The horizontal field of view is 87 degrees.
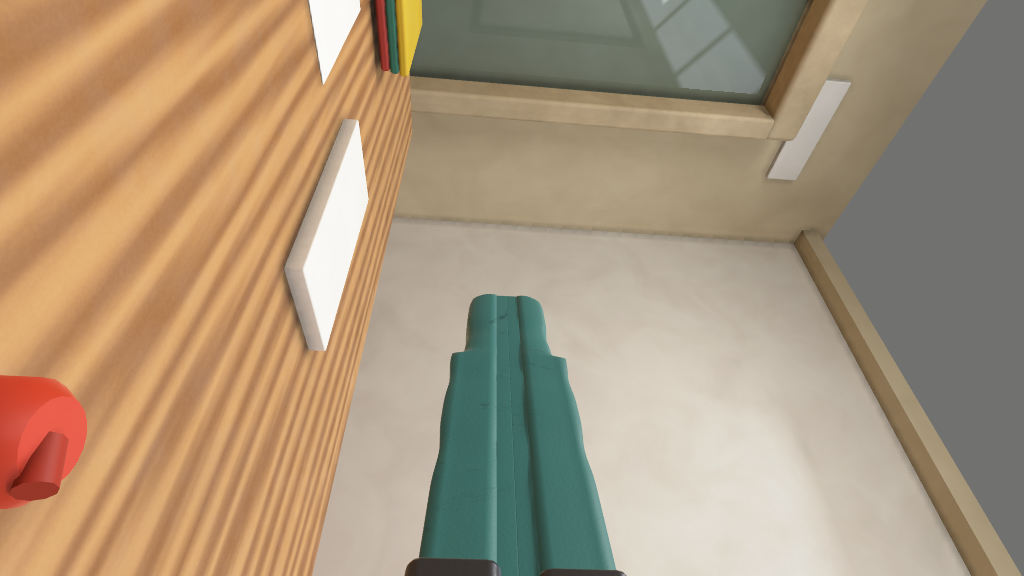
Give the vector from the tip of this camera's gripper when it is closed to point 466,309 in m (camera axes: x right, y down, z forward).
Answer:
(-0.243, 0.106, 2.745)

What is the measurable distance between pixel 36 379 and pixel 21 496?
0.080 ft

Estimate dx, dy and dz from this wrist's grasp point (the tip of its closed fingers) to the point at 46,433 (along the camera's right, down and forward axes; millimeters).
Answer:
(-99, 22, -50)

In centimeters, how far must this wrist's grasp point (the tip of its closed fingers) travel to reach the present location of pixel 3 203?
31.7

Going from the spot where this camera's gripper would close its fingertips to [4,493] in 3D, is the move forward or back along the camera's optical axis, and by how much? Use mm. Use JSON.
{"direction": "back", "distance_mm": 57}

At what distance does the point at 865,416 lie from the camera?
2674 millimetres

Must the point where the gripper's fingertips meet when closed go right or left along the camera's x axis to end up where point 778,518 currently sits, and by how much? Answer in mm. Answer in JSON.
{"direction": "right", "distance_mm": 1128}

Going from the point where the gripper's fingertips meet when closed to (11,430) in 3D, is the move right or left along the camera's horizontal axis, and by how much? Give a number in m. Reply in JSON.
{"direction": "left", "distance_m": 0.100}

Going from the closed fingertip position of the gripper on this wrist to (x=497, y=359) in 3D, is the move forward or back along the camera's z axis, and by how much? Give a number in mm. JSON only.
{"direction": "back", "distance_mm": 40}

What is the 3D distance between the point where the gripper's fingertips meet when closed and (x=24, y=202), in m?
0.325

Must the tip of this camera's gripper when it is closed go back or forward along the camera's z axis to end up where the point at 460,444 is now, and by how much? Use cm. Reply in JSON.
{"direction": "back", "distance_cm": 7.1}

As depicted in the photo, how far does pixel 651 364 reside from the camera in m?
2.773

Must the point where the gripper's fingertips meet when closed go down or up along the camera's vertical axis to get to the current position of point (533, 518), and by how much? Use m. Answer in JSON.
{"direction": "down", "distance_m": 0.025}

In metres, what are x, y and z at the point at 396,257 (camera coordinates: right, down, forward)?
(-0.670, -0.177, 3.133)

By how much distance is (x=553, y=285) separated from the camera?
10.152 feet

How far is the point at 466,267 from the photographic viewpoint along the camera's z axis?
10.268 ft

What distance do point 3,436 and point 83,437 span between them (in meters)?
0.021

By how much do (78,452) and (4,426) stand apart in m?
0.021

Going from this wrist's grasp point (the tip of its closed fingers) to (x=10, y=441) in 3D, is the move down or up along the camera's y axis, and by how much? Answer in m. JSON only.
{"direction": "down", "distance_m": 0.021}

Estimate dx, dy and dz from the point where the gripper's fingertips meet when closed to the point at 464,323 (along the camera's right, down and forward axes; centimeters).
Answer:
(-24.8, 17.7, 267.8)
